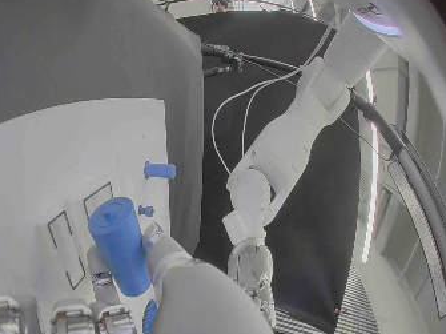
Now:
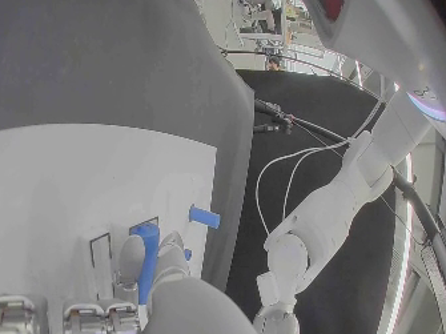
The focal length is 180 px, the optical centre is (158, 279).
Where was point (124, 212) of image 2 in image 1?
[77, 187]
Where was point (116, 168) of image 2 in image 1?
[61, 147]
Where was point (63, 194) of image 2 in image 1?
[14, 189]
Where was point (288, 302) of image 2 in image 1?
[257, 236]
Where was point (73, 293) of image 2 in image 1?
[41, 278]
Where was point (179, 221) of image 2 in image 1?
[134, 181]
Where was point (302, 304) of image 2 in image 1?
[272, 234]
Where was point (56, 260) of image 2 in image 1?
[20, 252]
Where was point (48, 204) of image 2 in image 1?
[2, 203]
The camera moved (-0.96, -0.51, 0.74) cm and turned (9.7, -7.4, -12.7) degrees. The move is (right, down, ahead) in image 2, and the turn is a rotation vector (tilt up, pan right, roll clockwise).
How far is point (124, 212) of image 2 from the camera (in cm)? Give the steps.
Same point in image 1: (77, 187)
Lens distortion: too large to triangulate
Depth ≈ 15.5 cm
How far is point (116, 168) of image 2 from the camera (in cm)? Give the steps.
Same point in image 1: (61, 147)
Lens distortion: too large to triangulate
Depth ≈ 13.5 cm
